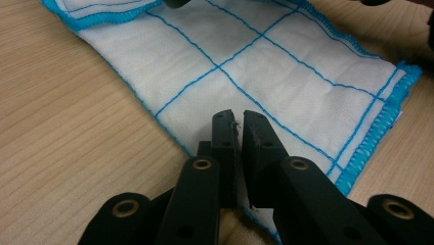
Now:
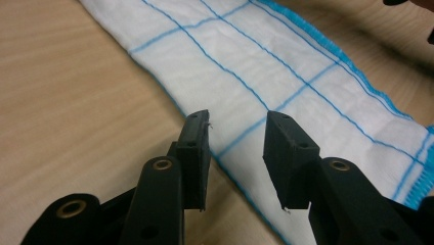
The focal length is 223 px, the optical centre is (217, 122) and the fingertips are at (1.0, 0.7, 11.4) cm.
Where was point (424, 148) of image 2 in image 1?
[388, 85]
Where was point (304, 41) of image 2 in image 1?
out of view
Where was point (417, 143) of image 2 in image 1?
[381, 80]
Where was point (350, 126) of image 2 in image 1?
[307, 71]
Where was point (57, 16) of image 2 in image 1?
out of view
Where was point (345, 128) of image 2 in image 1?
[301, 74]
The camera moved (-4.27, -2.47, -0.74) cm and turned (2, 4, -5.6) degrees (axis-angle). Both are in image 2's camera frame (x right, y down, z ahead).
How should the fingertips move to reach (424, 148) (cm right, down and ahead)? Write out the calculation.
Same point in image 1: (388, 85)
Lens distortion: small
Corrected for the turn = (388, 85) rotated by (-2, -4, 5.6) degrees = (366, 110)
Disparity in x = 366 - 424 = -58 px
Pixels from centre = 366 - 217 = 149 px
Depth = (focal length * move right - pixels from centre * move ahead) / disparity = (223 * (-4.27) - 149 * (-0.74)) / (-58) = (-952.21 - (-110.26)) / (-58) = -841.95 / (-58) = 14.5 cm
Right of the camera = (x - centre x) * depth / focal length = (424 - 217) * 14.5 / 223 = 13.5 cm
Down from the camera = (y - centre y) * depth / focal length = (148 - 122) * 14.5 / 223 = 1.7 cm
From the fingertips = (right, down, depth) - fingertips = (13.5, 1.7, 14.5) - (1.0, 0.7, 11.4) = (12.5, 1.0, 3.1) cm
Between the fingers? no
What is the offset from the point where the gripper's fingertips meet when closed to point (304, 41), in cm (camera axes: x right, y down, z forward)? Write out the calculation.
Same point in image 1: out of view, so can't triangulate
Depth by eye ≈ 18.7 cm
Right of the camera = (x - centre x) * depth / focal length = (304 - 217) * 18.7 / 223 = 7.3 cm
Down from the camera = (y - centre y) * depth / focal length = (41 - 122) * 18.7 / 223 = -6.8 cm
From the fingertips = (right, down, depth) - fingertips = (7.3, -6.8, 18.7) - (1.0, 0.7, 11.4) = (6.3, -7.5, 7.3) cm
Between the fingers? no
